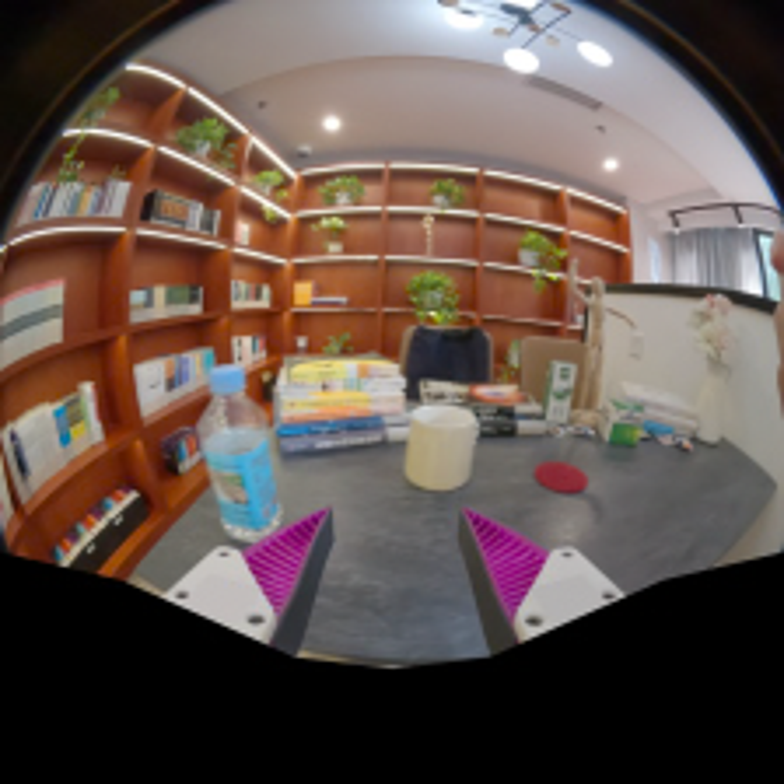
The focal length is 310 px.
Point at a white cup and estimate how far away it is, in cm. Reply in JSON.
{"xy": [439, 453], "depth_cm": 35.6}
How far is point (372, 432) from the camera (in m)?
0.493
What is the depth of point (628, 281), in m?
2.084
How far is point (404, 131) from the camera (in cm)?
174.3
